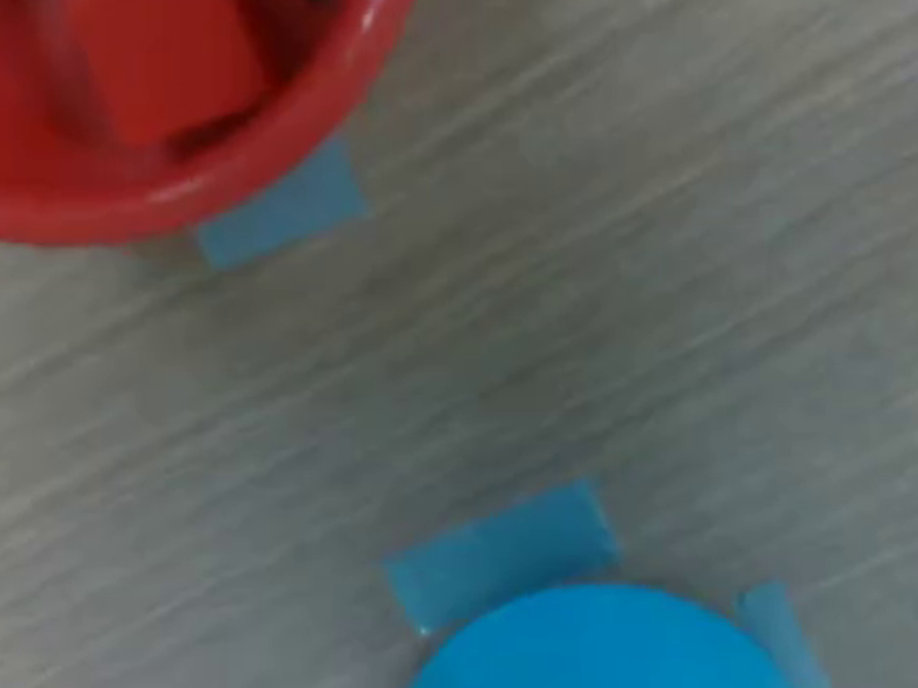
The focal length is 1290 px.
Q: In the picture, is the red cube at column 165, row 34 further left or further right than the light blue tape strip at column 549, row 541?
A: left
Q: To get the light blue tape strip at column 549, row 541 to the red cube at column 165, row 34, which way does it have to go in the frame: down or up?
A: up
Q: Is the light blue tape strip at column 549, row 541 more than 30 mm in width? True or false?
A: false
